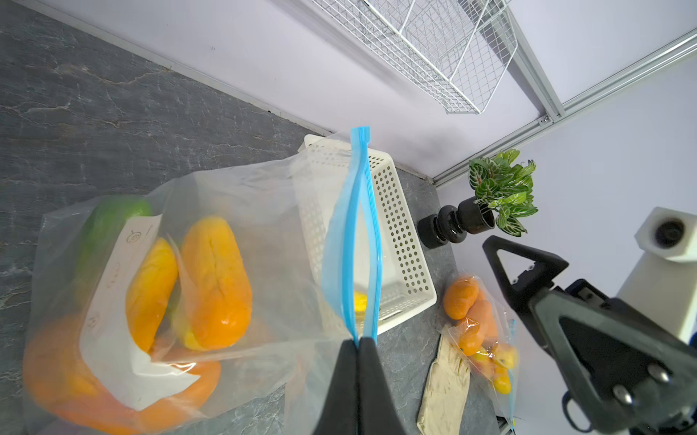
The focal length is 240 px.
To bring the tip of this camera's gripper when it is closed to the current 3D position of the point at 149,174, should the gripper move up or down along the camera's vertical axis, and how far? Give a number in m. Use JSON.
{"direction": "up", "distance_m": 0.103}

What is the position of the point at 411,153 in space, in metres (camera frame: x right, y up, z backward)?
(0.194, 0.184, -0.794)

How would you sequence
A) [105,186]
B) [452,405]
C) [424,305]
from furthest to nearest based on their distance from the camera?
[452,405]
[424,305]
[105,186]

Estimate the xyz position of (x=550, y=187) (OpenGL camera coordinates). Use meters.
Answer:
(0.570, 0.072, -0.700)

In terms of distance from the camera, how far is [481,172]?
0.598m

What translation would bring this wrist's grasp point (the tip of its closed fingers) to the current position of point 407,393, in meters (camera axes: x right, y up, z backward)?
(0.111, -0.287, -0.395)

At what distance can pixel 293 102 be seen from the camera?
0.551 m

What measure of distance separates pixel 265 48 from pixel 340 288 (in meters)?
0.484

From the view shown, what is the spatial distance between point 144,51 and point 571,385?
62.5 centimetres

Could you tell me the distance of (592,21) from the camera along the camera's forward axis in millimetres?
478

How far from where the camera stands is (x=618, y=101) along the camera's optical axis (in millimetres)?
626

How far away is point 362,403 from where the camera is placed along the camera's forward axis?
0.216 ft

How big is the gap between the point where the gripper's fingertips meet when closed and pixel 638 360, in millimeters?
149

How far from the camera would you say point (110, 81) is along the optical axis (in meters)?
0.346

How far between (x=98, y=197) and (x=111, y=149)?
66 millimetres

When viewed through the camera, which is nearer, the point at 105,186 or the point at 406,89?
the point at 105,186

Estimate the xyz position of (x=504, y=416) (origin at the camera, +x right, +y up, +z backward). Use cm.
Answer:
(41.4, -51.4, -66.1)

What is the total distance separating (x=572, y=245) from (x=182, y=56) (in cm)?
97.5

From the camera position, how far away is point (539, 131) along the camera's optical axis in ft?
2.389

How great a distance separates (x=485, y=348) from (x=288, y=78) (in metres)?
0.734

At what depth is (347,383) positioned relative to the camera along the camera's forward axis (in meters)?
0.072

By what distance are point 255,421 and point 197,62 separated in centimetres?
55.1

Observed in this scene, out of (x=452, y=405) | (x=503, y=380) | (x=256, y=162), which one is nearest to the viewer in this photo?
(x=256, y=162)

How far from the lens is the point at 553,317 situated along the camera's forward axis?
14.2 centimetres

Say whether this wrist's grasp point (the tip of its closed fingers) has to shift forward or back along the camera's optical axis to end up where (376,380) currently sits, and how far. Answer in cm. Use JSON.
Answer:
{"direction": "back", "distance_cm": 2.2}

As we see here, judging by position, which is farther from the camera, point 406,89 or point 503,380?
point 503,380

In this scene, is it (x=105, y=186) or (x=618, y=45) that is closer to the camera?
(x=105, y=186)
